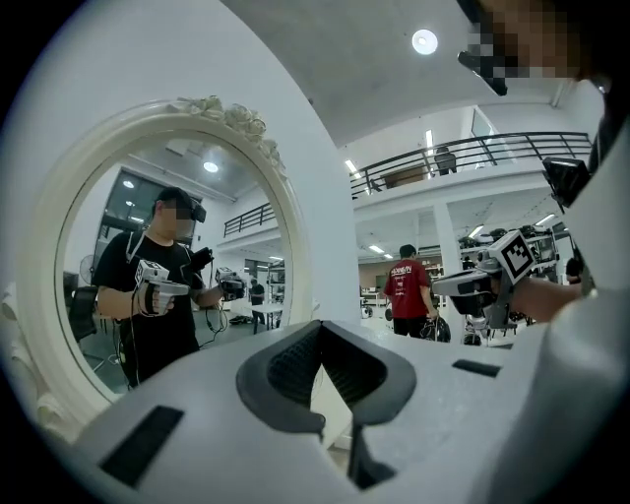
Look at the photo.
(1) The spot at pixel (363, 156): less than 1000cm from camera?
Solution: Yes.
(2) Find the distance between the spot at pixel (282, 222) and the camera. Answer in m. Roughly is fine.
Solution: 0.40m.
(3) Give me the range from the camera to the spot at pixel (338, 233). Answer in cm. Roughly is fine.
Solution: 67cm.
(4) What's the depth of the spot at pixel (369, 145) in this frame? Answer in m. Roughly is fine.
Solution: 3.73m.
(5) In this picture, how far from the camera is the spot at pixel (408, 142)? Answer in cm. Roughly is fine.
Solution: 335cm.
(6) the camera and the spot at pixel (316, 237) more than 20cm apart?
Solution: Yes.
